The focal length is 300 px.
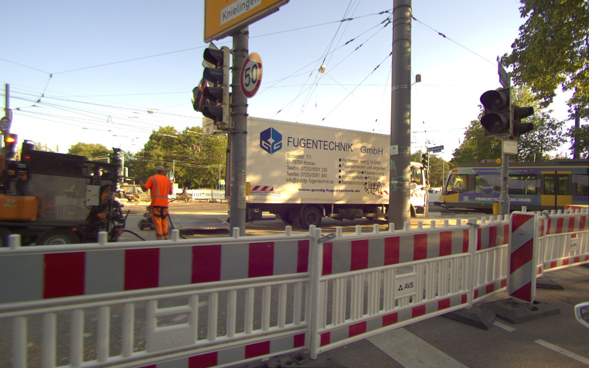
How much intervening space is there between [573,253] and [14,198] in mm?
9701

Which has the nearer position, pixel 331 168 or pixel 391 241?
pixel 391 241

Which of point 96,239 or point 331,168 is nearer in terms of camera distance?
point 96,239

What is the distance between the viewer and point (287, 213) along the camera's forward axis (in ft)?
34.6

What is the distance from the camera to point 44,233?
5.35 metres

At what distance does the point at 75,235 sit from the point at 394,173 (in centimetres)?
837

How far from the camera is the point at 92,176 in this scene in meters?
5.92

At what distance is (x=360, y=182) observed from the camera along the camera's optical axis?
36.0 ft

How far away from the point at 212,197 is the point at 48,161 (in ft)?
82.5

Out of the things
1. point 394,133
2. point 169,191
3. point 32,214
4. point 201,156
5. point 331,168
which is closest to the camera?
point 32,214

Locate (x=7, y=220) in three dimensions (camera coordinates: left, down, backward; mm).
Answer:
(4992, 563, -5213)

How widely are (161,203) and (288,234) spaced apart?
3.51 meters

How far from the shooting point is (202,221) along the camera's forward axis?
9283mm

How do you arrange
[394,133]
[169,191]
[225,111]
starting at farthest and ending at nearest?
[394,133], [169,191], [225,111]

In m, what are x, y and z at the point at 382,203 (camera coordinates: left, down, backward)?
(-3.29, 0.64, -11.66)

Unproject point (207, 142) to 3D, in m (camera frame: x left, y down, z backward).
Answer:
(22.26, -10.59, -75.19)

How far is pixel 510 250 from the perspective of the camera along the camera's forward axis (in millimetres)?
3742

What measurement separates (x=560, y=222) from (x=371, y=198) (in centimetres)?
644

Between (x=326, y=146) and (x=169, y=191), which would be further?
(x=326, y=146)

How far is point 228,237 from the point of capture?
824cm

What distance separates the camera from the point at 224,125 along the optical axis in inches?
181

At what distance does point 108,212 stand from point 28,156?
64.1 inches

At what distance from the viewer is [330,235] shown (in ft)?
28.1
